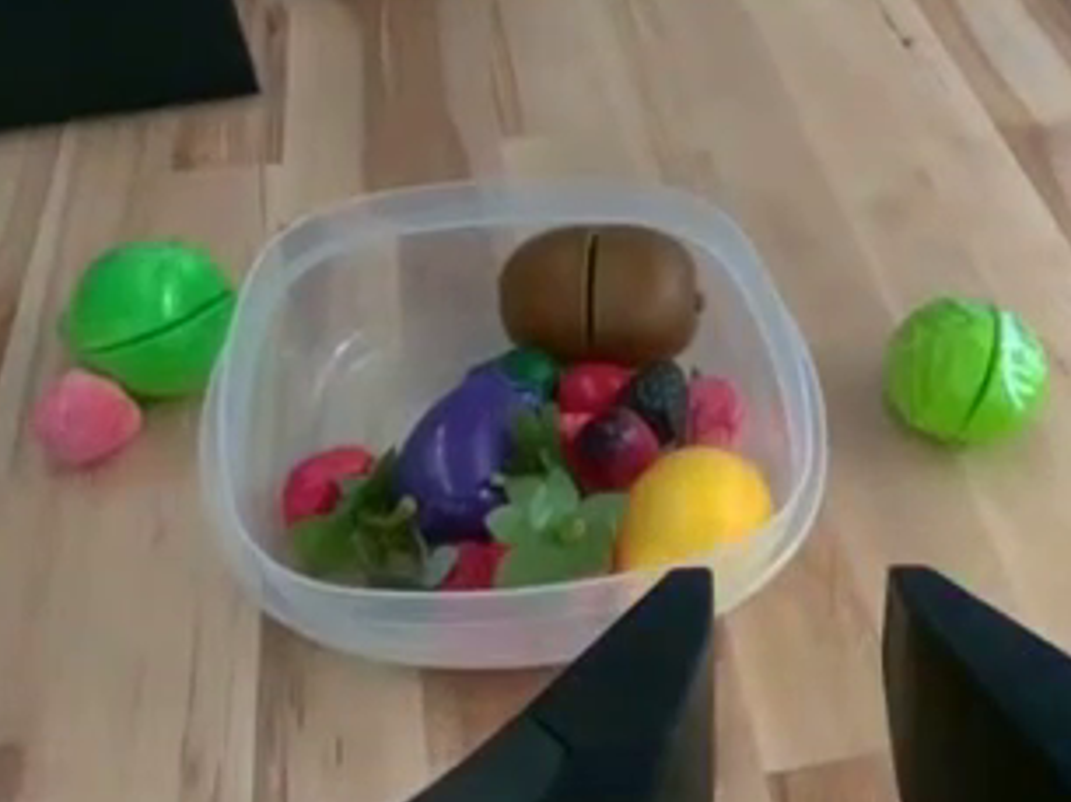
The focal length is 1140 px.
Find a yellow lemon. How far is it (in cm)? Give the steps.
Pixel: (698, 506)
Edge pixels: (620, 532), (758, 473)
Apparent size = √((758 − 620)² + (532 − 473)²) = 150 px
True size ≈ 4.1 cm
Depth = focal length × true size ÷ apparent size = 1140 × 4.1 ÷ 150 = 31.2 cm
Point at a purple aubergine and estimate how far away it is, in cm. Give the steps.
Pixel: (463, 432)
Edge pixels: (405, 442), (503, 466)
Apparent size = √((503 − 405)² + (466 − 442)²) = 101 px
True size ≈ 2.9 cm
Depth = focal length × true size ÷ apparent size = 1140 × 2.9 ÷ 101 = 32.7 cm
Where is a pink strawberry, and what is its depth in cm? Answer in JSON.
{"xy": [316, 481], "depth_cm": 31.4}
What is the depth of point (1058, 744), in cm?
6.9
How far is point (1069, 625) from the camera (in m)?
0.344
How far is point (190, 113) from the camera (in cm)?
48.0
